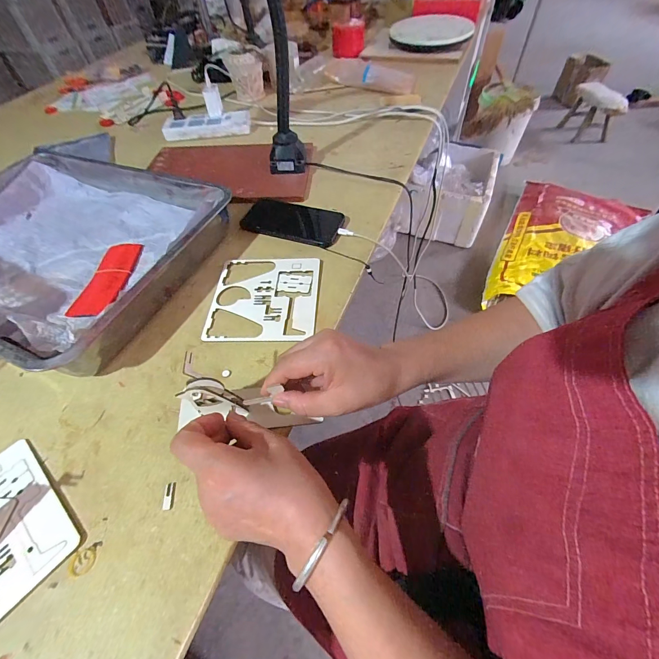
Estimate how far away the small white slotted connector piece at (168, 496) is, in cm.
30.4
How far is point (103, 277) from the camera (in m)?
0.47
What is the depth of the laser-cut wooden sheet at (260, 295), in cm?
44.3
